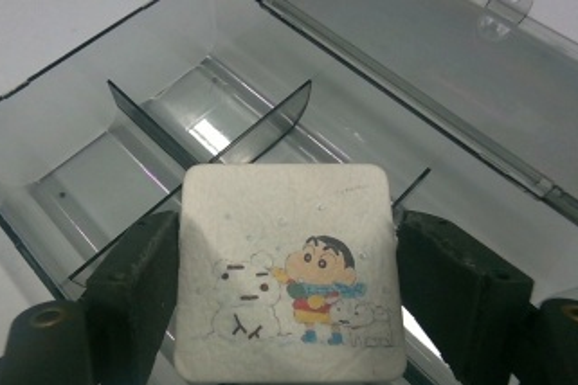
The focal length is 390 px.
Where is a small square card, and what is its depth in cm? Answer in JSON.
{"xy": [289, 312], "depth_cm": 8.9}
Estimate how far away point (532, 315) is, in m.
0.065
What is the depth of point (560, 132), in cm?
17.8
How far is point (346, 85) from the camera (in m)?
0.190
